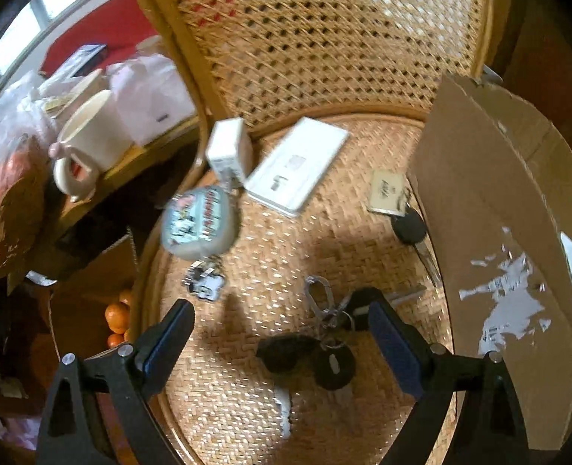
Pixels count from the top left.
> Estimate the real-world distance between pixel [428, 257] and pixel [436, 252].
Estimated: 0.8 centimeters.
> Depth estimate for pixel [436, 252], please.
15.2 centimeters or so.
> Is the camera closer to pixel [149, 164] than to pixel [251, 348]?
no
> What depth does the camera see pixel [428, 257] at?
About 15.5 centimeters.
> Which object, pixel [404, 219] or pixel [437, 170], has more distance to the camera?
Probably pixel [404, 219].
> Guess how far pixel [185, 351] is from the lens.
Maybe 14.4 centimeters.
